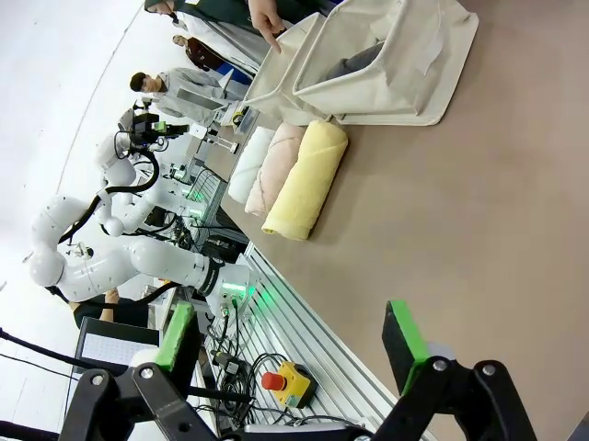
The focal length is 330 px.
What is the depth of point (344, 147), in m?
0.575
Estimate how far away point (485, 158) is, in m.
0.333
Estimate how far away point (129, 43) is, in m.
4.331
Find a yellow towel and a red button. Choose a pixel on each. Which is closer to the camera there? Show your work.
Yellow towel: at (306, 179), depth ≈ 55.6 cm
Red button: at (270, 380), depth ≈ 63.0 cm
Compare the depths: 55.6 < 63.0
Closer: yellow towel
